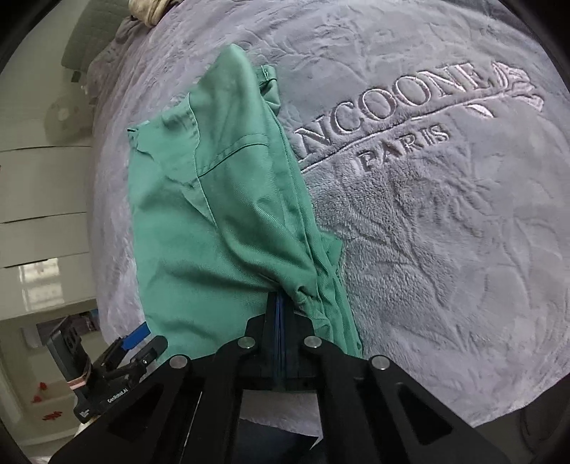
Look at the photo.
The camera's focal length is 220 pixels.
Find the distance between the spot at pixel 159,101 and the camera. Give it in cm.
Around 29.5 cm
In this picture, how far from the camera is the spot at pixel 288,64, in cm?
Around 14.6 cm
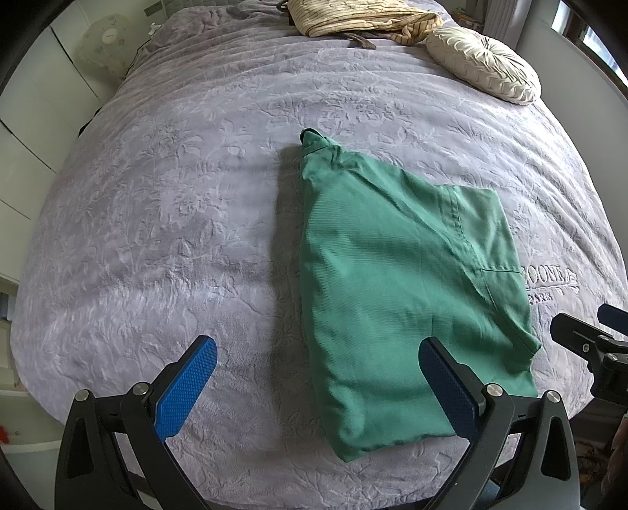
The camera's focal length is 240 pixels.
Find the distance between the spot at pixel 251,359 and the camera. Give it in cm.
Around 26.4 cm
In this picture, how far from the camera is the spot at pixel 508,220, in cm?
Around 29.2 cm
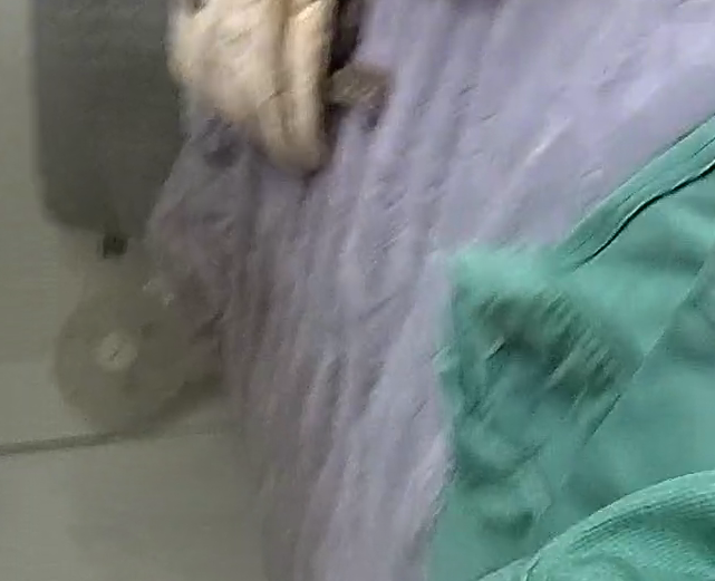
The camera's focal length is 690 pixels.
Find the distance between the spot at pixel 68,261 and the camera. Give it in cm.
Around 224.0 cm
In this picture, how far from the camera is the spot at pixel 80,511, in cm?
Around 221.8 cm
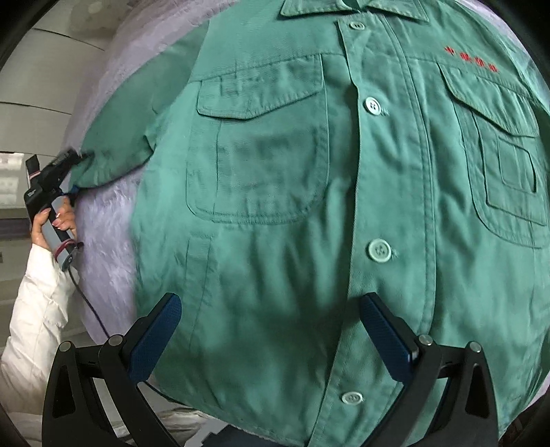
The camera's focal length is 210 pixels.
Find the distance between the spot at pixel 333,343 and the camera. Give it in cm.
Around 13.9 cm
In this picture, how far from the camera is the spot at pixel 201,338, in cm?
Around 19.1 cm
